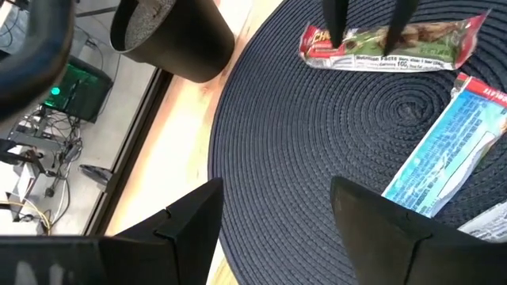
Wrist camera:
how much further does the gripper need to advance to be level with the bright blue foil-wrapped bar at <447, 154>
[mm] Just the number.
Answer: 39
sideways and vertical correction to aim the gripper at the bright blue foil-wrapped bar at <447, 154> in mm? Just the number. Use signs: + is right and down.
Answer: +101, +0
